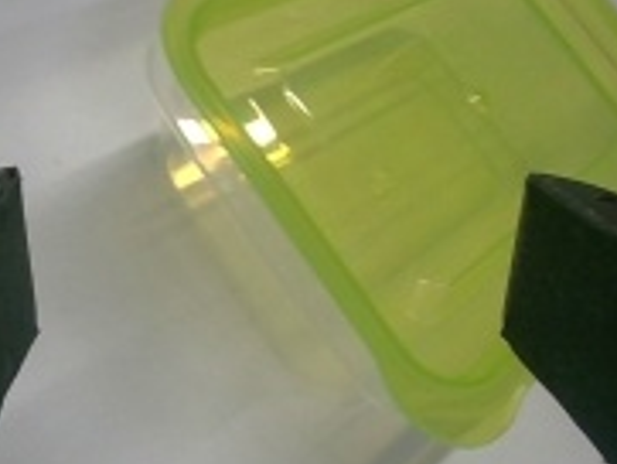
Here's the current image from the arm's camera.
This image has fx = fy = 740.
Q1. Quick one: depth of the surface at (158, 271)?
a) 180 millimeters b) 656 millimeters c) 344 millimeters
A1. a

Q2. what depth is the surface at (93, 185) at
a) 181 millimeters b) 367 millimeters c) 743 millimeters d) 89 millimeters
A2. a

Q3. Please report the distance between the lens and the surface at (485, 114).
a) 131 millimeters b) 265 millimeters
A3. b

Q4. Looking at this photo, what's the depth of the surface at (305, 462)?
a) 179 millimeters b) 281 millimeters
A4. a

